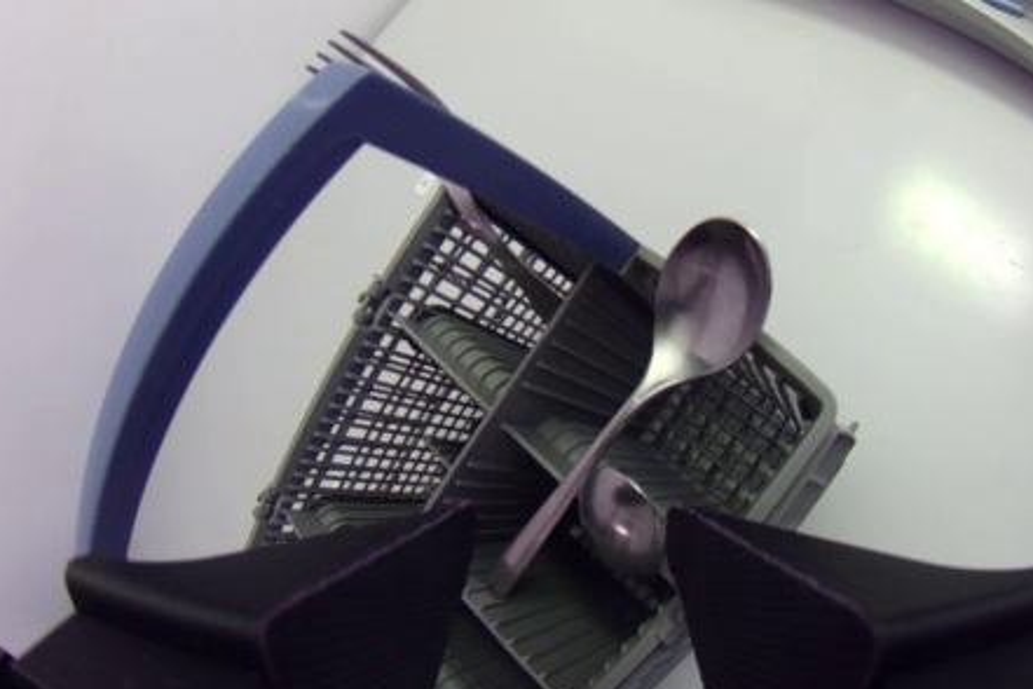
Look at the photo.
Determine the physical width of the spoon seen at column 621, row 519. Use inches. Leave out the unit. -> 0.8
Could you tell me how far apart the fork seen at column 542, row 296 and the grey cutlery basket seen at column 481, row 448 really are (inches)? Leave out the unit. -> 2.7
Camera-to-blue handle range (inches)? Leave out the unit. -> 2.5
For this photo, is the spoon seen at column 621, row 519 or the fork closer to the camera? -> spoon
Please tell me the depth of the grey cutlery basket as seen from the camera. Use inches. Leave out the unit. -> 6.0
